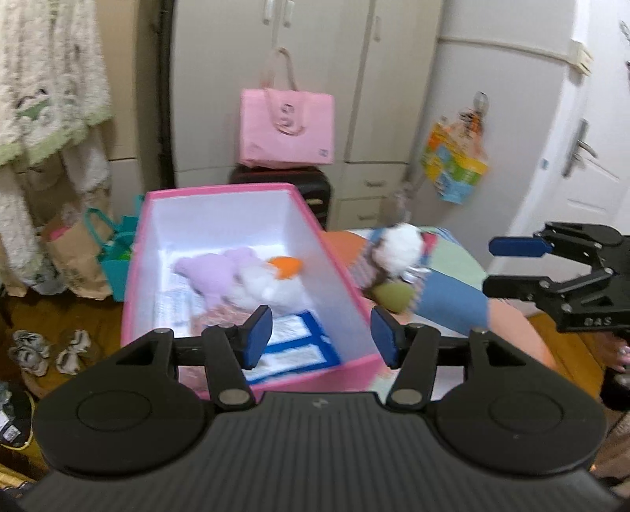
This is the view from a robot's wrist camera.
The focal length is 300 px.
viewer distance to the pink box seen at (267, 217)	43.4 centimetres.
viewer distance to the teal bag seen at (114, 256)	84.6 centimetres.
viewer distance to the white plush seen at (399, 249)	42.8 centimetres.
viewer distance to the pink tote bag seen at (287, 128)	92.9 centimetres.
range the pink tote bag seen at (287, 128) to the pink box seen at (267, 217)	60.3 centimetres.
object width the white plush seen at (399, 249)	8.2 centimetres.
